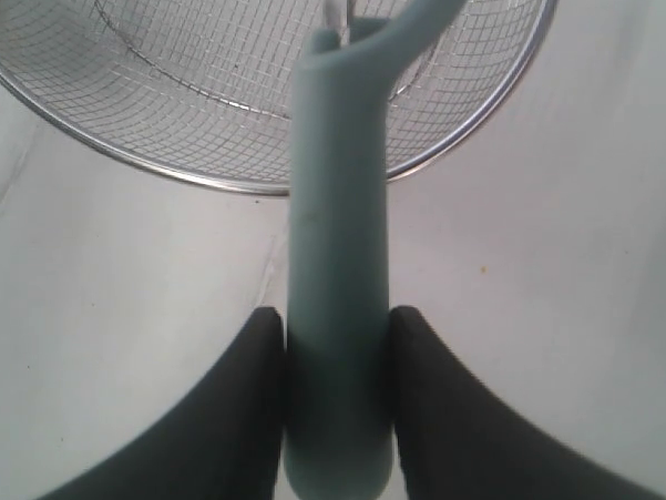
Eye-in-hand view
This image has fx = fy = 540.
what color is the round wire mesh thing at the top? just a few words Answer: silver metallic
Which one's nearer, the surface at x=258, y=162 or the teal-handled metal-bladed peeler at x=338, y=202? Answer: teal-handled metal-bladed peeler at x=338, y=202
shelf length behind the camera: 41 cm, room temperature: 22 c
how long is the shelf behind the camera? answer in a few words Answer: 41 cm
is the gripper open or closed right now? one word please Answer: closed
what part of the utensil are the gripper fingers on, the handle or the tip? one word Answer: handle
